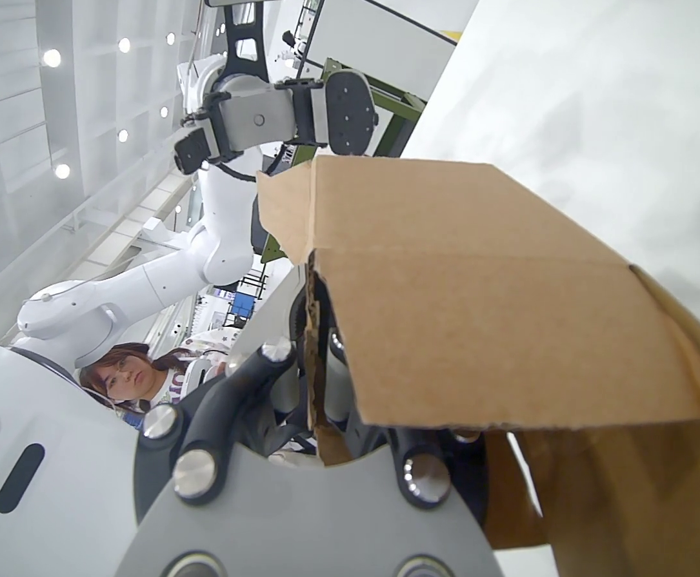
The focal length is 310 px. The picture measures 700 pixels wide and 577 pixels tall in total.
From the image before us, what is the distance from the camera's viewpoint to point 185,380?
935 millimetres

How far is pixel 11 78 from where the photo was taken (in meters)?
2.812

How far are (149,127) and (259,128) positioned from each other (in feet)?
21.834

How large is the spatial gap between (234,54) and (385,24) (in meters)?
1.255

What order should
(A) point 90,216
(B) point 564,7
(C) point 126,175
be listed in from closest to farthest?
(B) point 564,7, (A) point 90,216, (C) point 126,175

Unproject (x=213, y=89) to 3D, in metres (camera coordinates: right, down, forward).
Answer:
(-0.126, -0.184, 0.255)

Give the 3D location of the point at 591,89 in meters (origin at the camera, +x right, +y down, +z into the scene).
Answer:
(0.190, -0.154, 0.224)

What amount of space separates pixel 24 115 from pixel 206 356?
4.783 meters

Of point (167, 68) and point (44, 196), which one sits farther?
point (167, 68)

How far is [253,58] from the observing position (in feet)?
0.869

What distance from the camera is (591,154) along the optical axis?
219 mm

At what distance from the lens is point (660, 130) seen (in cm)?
17.5

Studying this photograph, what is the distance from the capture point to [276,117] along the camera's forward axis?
0.733 feet

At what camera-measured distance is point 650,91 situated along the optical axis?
0.182m

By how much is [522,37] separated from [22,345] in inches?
29.91

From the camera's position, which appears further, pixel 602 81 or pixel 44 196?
pixel 44 196

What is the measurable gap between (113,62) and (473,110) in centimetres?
584.9

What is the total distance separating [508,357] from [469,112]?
41.5cm

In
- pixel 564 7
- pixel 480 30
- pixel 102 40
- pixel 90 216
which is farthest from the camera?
pixel 90 216

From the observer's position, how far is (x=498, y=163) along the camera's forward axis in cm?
31.3

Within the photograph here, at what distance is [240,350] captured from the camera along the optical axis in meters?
0.090

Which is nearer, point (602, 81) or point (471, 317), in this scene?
point (471, 317)

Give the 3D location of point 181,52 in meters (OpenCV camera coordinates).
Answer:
(-3.136, -4.407, 4.952)
